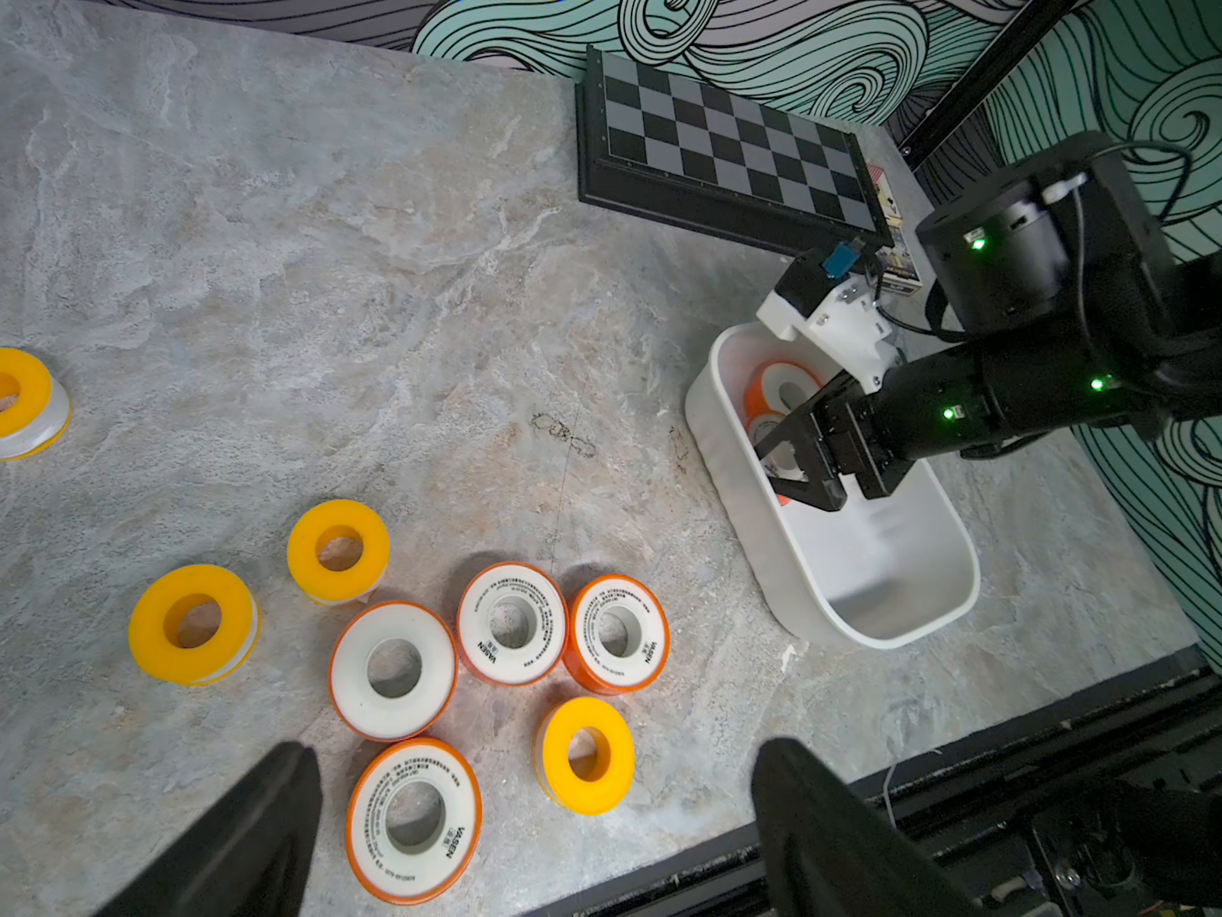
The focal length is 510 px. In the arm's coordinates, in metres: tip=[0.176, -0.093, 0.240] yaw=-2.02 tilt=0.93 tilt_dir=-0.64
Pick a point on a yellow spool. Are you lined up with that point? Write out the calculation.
Yellow spool: at (589, 794)
Where the gripper would land if lowered vertically: (436, 732)
Gap right in the picture ~ 0.089 m
Gap up in the picture ~ -0.030 m
Picture right, in the arm's axes = (cos(yaw), sin(yaw)) = (cos(-2.02), sin(-2.02)) = (-0.434, -0.901)
Picture up, in the arm's axes = (-sin(yaw), cos(yaw)) = (0.901, -0.434)
Move = gap right * picture right + gap up * picture up = 0.089 * (-0.434, -0.901) + (-0.030) * (0.901, -0.434) = (-0.066, -0.067) m
Goal = tip + move = (0.176, -0.093) + (-0.066, -0.067) = (0.110, -0.160) m
Distance to move = sqrt((-0.066)**2 + (-0.067)**2) = 0.094 m
Lined up (within 0.02 m)? 0.094 >= 0.02, so no
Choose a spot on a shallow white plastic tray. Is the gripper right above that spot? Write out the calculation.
Shallow white plastic tray: at (864, 575)
Where the gripper would land if lowered vertically: (436, 732)
Gap right in the picture ~ 0.341 m
Gap up in the picture ~ 0.108 m
Picture right, in the arm's axes = (cos(yaw), sin(yaw)) = (cos(-2.02), sin(-2.02)) = (-0.434, -0.901)
Picture up, in the arm's axes = (-sin(yaw), cos(yaw)) = (0.901, -0.434)
Move = gap right * picture right + gap up * picture up = 0.341 * (-0.434, -0.901) + 0.108 * (0.901, -0.434) = (-0.051, -0.354) m
Goal = tip + move = (0.176, -0.093) + (-0.051, -0.354) = (0.125, -0.447) m
Distance to move = sqrt((-0.051)**2 + (-0.354)**2) = 0.358 m
Lined up (within 0.02 m)? 0.358 >= 0.02, so no
